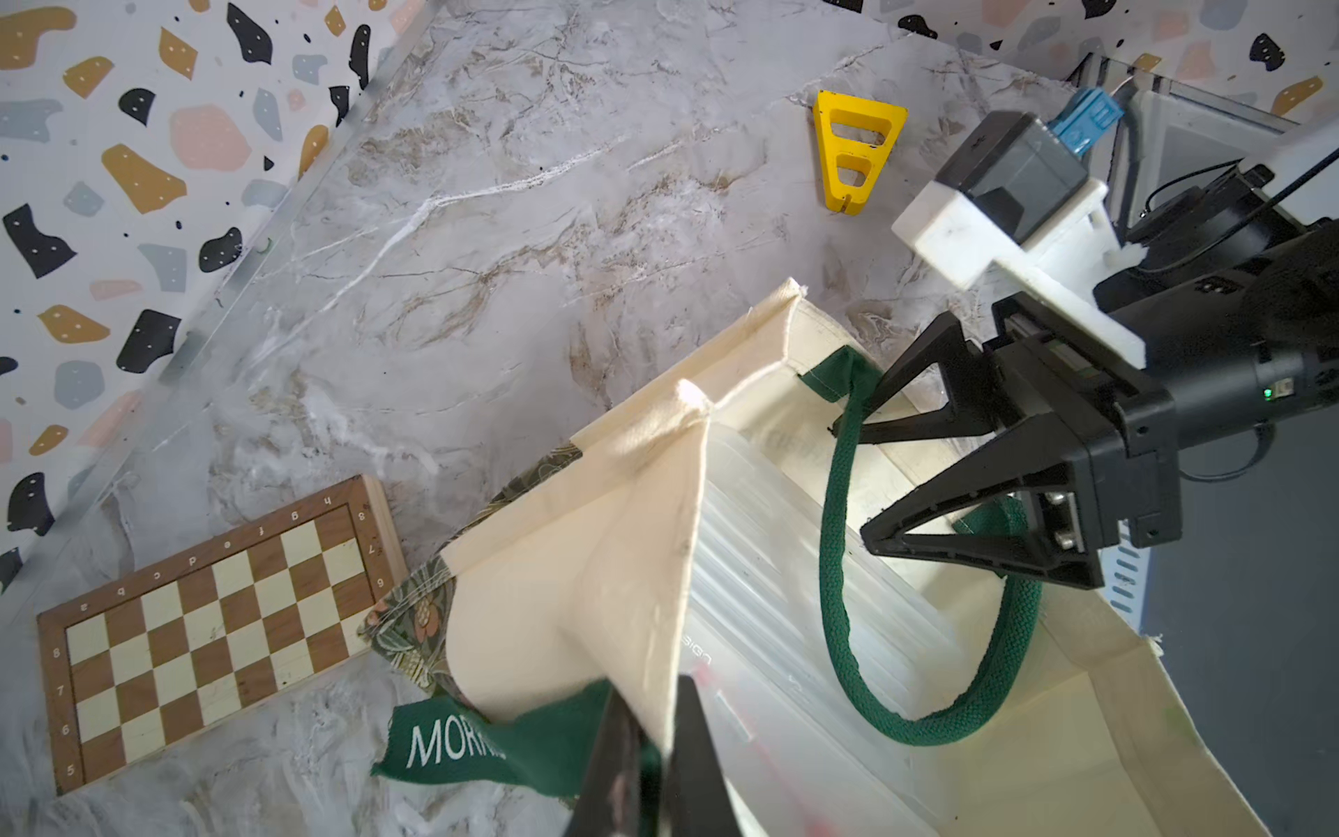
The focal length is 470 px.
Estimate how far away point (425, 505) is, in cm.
39.4
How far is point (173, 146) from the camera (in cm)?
38.9
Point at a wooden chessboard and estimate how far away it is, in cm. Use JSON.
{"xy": [217, 615], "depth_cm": 33.9}
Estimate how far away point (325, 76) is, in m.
0.483
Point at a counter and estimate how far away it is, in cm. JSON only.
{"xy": [506, 254], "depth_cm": 45.6}
